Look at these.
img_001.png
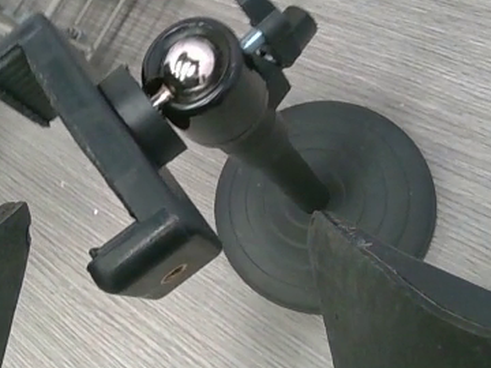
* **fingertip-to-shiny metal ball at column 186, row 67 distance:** 0.04 metres
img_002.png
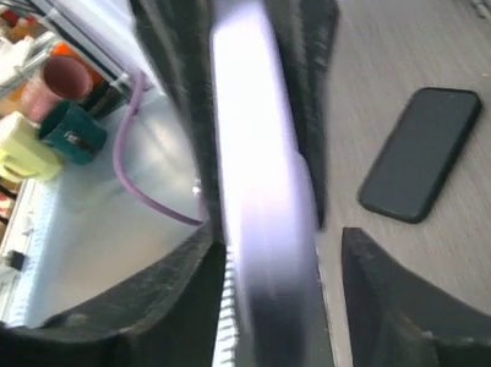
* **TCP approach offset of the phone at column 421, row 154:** 0.23 metres
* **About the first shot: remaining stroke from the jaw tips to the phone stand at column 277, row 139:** 0.03 metres
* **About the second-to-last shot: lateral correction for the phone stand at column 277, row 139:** right: 0.04 metres
